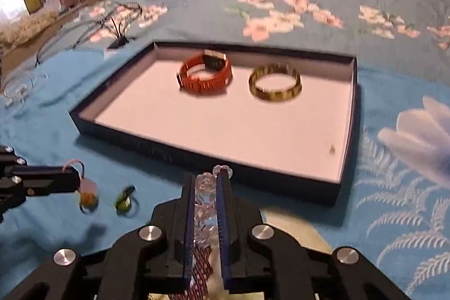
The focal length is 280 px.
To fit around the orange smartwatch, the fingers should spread 2.8 inches.
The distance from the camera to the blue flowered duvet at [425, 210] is 6.2 inches.
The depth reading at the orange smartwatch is 14.2 inches.
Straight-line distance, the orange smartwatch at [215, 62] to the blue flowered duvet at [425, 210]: 11.7 inches.
